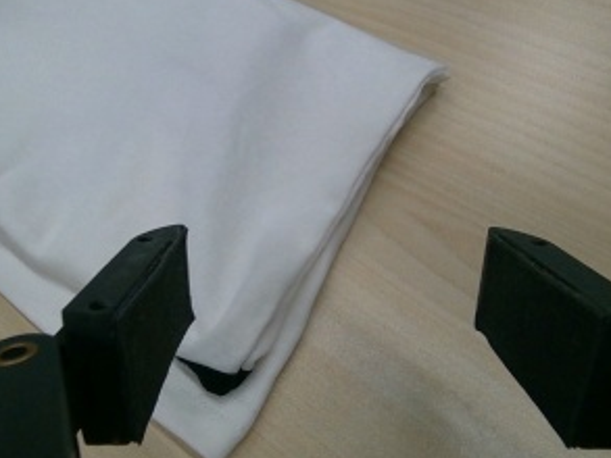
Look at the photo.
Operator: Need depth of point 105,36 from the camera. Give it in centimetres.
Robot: ~22.1 centimetres
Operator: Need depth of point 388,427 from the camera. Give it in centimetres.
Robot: ~13.7 centimetres
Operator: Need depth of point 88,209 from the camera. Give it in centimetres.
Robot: ~18.0 centimetres
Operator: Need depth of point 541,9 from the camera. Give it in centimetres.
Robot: ~23.3 centimetres
